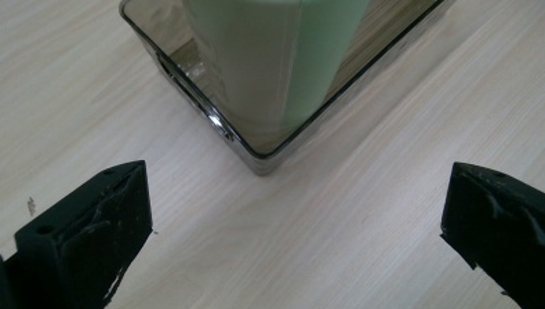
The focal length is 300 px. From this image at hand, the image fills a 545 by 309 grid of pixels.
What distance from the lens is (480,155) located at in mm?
270

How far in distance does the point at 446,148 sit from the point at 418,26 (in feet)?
0.363

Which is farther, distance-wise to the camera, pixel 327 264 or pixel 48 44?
pixel 48 44

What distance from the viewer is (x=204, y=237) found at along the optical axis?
9.69 inches

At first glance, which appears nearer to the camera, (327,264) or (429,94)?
(327,264)

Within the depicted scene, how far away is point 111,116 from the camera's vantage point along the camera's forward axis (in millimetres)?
269

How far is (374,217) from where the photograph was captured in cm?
25.4

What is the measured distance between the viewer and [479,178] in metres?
0.076

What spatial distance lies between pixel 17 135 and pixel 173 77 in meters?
0.158

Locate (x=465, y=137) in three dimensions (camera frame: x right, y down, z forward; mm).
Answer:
(176, -16, 274)

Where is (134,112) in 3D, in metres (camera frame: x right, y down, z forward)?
(-0.126, -0.038, 0.271)

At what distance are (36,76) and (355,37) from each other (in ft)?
1.005

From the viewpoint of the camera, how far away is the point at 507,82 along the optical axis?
0.289 metres

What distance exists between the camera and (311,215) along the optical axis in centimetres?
25.3

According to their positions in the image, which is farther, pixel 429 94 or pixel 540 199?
pixel 429 94

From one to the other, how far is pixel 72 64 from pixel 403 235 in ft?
1.111

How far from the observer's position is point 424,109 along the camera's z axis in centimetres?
28.0
